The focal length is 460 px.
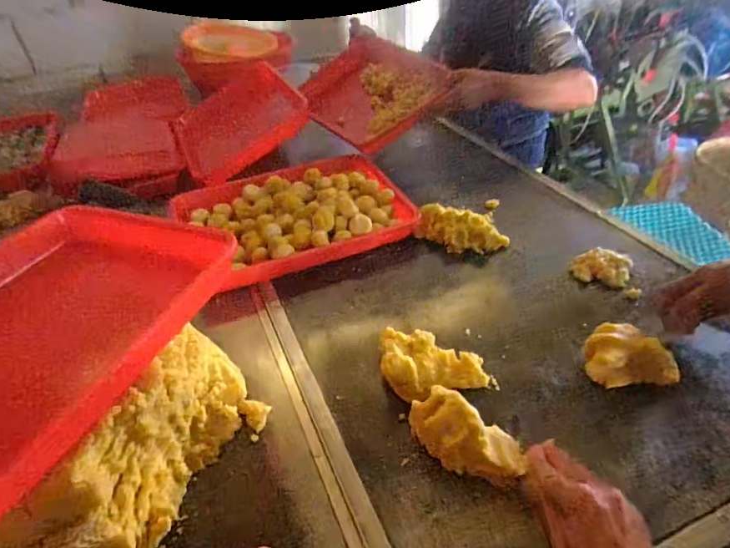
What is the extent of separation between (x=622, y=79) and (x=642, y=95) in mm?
114

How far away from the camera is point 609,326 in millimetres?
576

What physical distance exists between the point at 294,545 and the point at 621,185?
1954 millimetres

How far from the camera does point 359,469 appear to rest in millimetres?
502

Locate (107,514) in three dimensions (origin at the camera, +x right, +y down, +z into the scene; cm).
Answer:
(-22.0, 20.4, 38.7)

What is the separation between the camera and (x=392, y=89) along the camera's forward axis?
3.442ft

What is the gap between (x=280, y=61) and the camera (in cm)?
141.9

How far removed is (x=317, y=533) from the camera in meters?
0.454

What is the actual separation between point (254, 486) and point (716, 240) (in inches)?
49.36

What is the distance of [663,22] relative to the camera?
5.914 feet

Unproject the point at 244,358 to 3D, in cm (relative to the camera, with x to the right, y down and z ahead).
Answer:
(-16.4, 11.4, 61.8)

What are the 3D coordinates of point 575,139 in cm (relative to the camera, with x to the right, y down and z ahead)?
(90.5, -58.2, 203.2)

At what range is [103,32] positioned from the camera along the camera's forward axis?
5.590 feet

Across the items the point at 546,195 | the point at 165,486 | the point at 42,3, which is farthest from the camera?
the point at 42,3

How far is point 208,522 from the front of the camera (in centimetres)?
46.9

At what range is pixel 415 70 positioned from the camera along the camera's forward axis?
1045 millimetres

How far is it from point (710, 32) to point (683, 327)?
1.835m

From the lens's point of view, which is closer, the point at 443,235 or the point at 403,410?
the point at 403,410

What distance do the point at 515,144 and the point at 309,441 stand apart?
0.977 meters

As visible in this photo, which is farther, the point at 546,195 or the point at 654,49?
the point at 654,49

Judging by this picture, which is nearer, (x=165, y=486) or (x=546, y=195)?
(x=165, y=486)

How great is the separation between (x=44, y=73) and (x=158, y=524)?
1816mm

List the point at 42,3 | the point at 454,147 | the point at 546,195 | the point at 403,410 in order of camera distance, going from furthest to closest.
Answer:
1. the point at 42,3
2. the point at 454,147
3. the point at 546,195
4. the point at 403,410
